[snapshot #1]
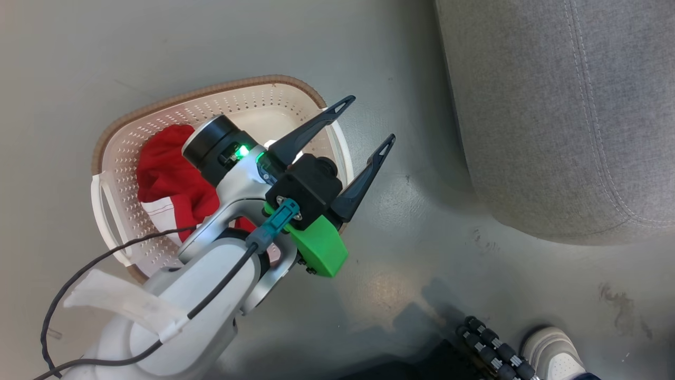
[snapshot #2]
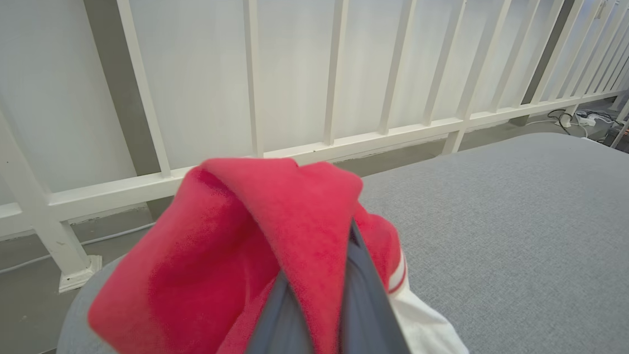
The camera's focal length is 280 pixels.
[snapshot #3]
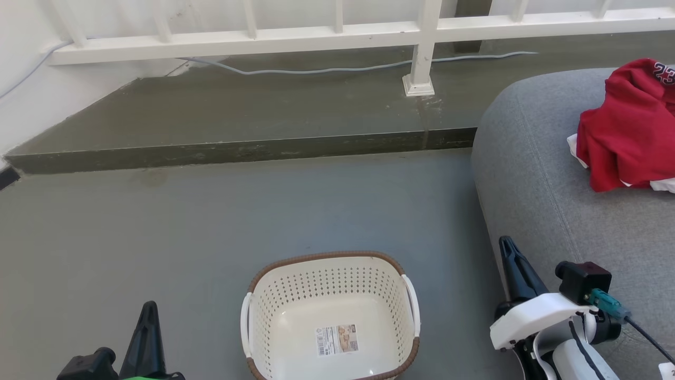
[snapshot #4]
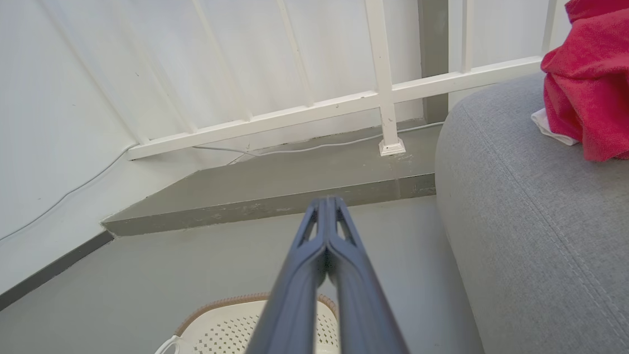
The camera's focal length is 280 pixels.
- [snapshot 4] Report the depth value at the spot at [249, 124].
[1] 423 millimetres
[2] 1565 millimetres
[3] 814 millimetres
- 3
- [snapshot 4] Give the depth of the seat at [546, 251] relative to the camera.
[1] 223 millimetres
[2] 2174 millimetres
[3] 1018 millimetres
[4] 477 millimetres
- 1
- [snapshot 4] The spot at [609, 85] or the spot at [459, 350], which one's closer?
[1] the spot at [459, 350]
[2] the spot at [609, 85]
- 2
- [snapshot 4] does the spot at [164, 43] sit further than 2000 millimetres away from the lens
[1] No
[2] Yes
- 1
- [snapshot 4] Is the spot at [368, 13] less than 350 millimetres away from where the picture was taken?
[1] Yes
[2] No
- 2
